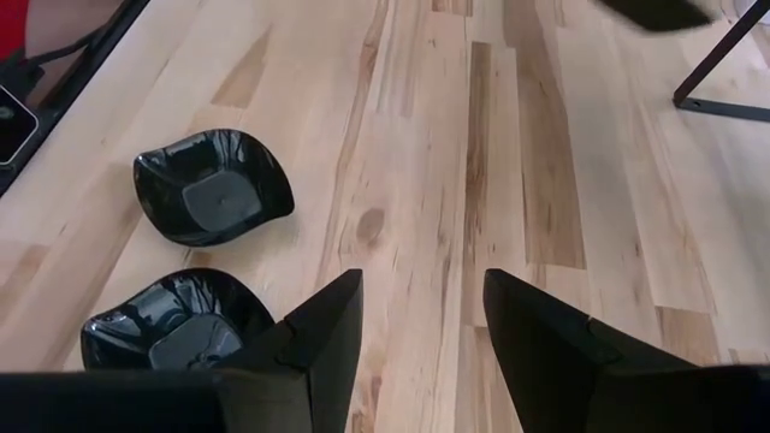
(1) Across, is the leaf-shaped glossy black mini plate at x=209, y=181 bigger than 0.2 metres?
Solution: nope
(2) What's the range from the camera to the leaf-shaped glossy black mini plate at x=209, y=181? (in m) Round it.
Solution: 0.28 metres
